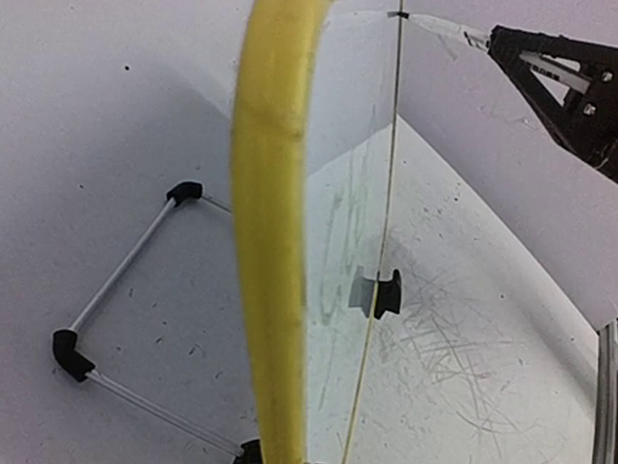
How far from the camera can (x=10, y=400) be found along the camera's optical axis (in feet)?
0.56

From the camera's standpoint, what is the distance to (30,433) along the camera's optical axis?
168mm

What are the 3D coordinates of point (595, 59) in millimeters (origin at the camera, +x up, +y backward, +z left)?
(91, -214, -150)

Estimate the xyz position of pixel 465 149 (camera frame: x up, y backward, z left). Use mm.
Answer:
(114, -637, -215)

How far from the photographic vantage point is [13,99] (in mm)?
280

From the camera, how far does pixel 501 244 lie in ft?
1.84

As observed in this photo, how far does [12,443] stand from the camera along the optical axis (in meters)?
0.16

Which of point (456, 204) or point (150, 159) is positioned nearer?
point (150, 159)

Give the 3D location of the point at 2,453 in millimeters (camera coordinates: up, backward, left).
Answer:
(-89, -156, 124)

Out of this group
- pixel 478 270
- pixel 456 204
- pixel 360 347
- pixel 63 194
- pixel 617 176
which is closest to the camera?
pixel 617 176

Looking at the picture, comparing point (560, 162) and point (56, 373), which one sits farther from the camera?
point (560, 162)

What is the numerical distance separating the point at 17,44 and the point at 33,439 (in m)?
0.30

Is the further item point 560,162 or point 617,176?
point 560,162

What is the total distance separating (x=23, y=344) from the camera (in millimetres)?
191

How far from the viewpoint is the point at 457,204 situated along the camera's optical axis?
0.56 metres

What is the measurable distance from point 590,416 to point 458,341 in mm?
212

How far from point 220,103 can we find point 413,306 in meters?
0.24

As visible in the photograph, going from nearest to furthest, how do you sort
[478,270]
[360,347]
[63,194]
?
[63,194], [360,347], [478,270]

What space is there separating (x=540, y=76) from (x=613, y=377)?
1.425 ft

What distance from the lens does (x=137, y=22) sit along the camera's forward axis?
0.43m

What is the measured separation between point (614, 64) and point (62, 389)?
312mm

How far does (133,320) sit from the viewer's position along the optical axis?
234mm

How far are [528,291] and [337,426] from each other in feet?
1.19
